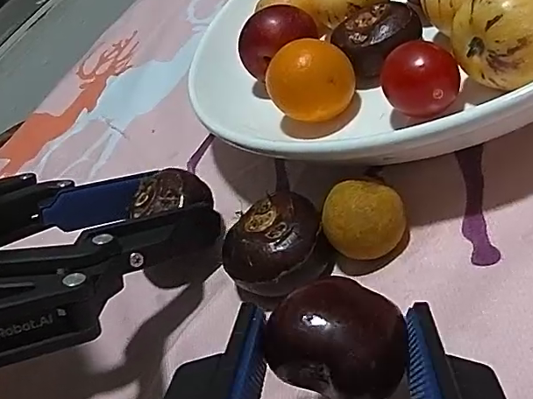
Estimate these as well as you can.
- Is a gripper opening of 5 cm too small to fit around the yellow fruit at (365, 215)? Write 1 for yes and 0 for no.
= 0
- With the dark fruit at (335, 338) as the goal, is the required motion of the tomato at (418, 73) to the left or to the right in the image?
= left
- Measured from the camera, is the dark fruit at (335, 338) farther or closer than the yellow fruit at (365, 215)?
= closer
- which way must the yellow fruit at (365, 215) travel sideways to end up centred in the photo?
= left
- Moving the tomato at (418, 73) so it sits at the dark fruit at (335, 338): farther from the camera, or closer to the camera?
= closer
- Which way in the image, up or down, should the robot move the dark fruit at (335, 338) to put it at the tomato at (418, 73)?
= up
